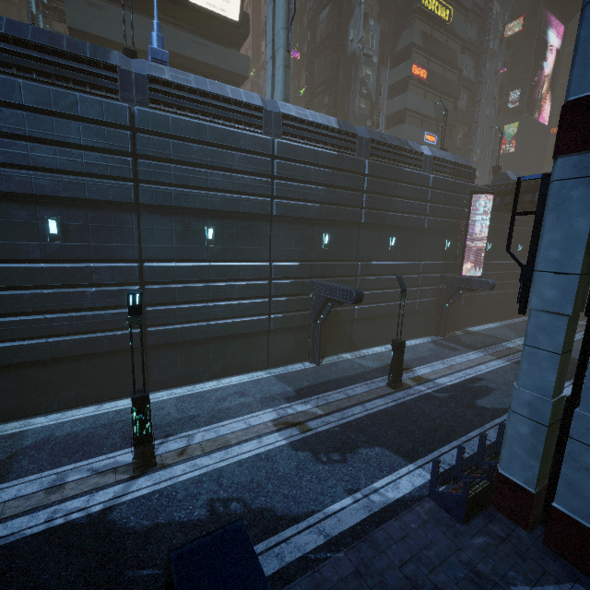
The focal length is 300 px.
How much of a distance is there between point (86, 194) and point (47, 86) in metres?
3.54

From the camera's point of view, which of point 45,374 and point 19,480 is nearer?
point 19,480

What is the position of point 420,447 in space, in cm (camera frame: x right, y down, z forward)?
(449, 544, 1052)

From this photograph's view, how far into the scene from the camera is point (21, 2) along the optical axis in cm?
3566

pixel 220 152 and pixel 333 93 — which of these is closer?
pixel 220 152

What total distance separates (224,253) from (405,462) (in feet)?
36.8

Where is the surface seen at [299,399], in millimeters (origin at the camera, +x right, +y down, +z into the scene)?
(189, 4758, 13414)

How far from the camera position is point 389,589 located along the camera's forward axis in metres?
6.16

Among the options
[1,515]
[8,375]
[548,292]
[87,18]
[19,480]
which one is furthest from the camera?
[87,18]

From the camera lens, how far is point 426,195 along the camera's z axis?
20.4 metres

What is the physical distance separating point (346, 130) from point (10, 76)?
47.1 feet

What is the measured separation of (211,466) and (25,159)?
39.0ft

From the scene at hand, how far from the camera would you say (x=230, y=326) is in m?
14.7

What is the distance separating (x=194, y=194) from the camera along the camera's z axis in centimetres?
1283

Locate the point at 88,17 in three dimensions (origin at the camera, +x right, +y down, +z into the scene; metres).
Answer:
(-13.10, -17.59, 18.67)

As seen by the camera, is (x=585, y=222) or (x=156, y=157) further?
(x=156, y=157)

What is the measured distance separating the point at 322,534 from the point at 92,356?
35.3 feet

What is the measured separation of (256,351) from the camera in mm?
15984

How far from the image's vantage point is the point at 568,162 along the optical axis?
6344mm

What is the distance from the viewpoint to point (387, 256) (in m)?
19.8

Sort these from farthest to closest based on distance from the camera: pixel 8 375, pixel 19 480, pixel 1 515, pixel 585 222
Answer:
pixel 8 375
pixel 19 480
pixel 1 515
pixel 585 222

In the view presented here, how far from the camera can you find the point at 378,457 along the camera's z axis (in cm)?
995

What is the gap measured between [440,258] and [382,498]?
18.9 m
